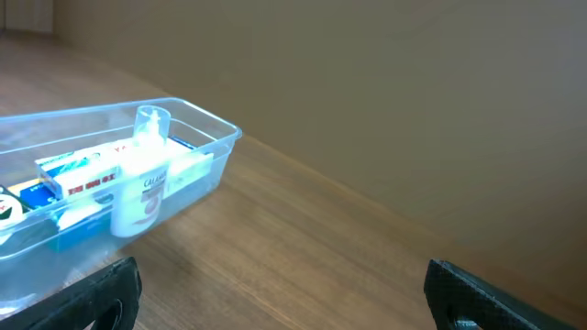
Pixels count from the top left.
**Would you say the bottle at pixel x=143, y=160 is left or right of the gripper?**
Should be left.

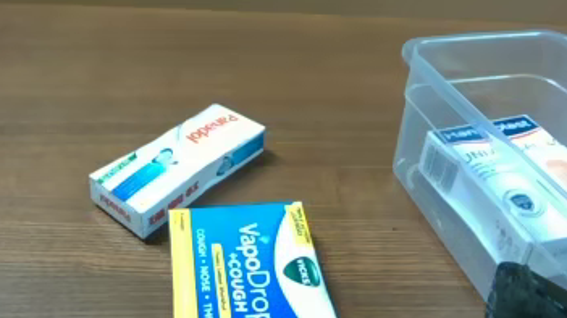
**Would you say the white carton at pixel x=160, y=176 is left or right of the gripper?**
Should be left.

